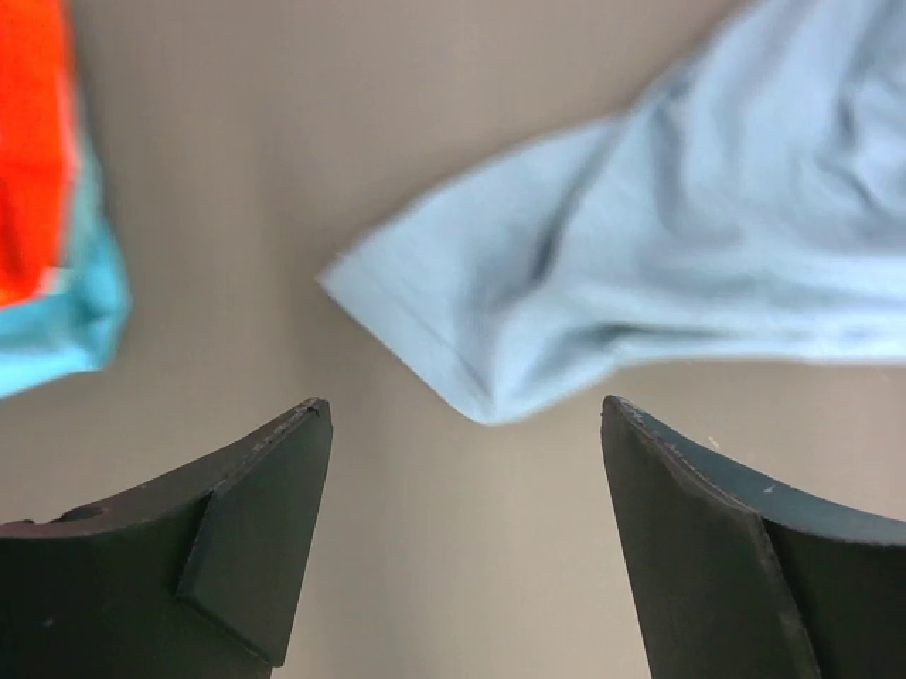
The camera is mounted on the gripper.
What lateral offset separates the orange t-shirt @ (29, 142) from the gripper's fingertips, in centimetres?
19.3 to the left
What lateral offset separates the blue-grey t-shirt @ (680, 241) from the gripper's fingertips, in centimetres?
11.5 to the right
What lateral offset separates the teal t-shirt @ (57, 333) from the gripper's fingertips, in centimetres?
19.6 to the left
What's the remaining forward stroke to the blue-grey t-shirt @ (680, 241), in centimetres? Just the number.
14.9
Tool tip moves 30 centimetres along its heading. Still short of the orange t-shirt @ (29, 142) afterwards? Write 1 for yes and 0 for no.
0
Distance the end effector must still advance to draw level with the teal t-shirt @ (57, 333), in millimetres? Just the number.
89
